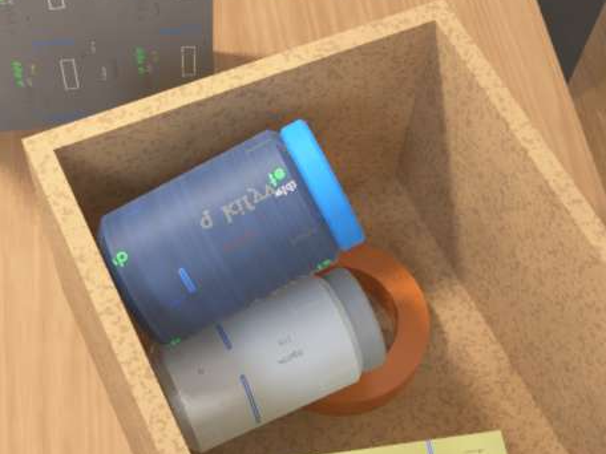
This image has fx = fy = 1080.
How far is pixel <105, 154> from where the picture was taken? Roughly is fine. Answer: 60 cm
How far is the jar located at <227, 234> from where the picture was taken? Roughly is fine. Answer: 56 cm
How far is pixel <149, 446> from where the picture was taken? Roughly is fine. Answer: 53 cm
